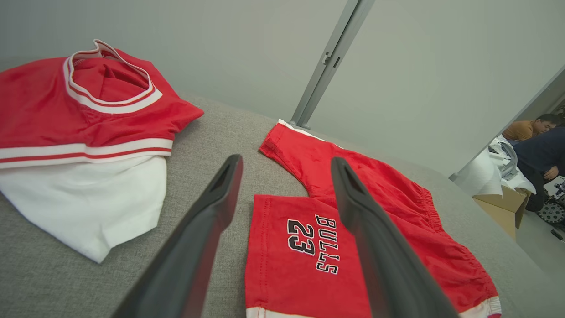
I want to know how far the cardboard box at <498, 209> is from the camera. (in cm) 115.9cm.
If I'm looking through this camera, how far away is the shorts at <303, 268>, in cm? It's roughly 19.0cm from the lens.
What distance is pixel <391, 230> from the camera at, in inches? Its depth is about 2.8in.
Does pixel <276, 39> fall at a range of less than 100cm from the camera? yes
